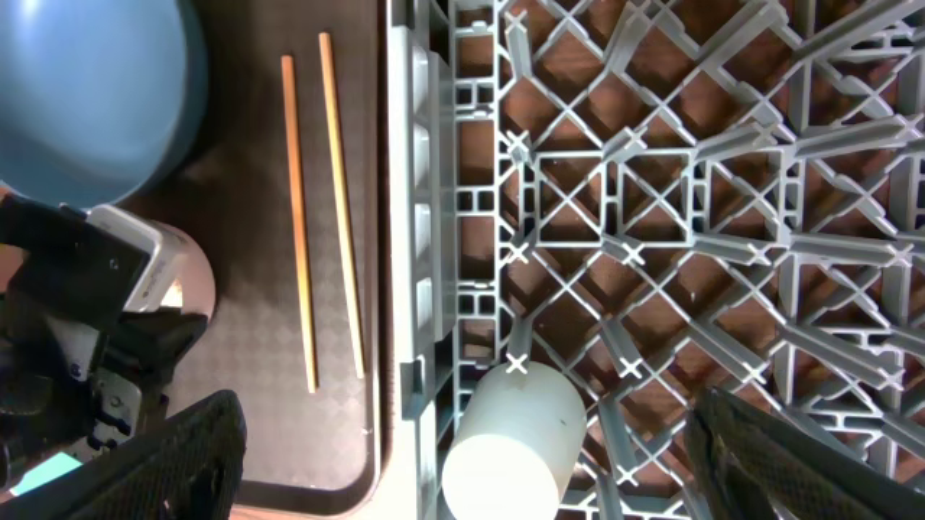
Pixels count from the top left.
The wooden chopstick at (x=341, y=200) is where the light blue bowl at (x=104, y=77) has to end up. Which way does it move, left or right?
[1] left
[2] right

[2] right

Image question: is the light blue bowl at (x=104, y=77) up or down from the wooden chopstick at (x=341, y=200)?
[1] down
[2] up

[2] up

Does moving the gripper forward 0.5 meters result in the fingertips stopping short of the wooden chopstick at (x=341, y=200)?
[1] No
[2] Yes

[1] No

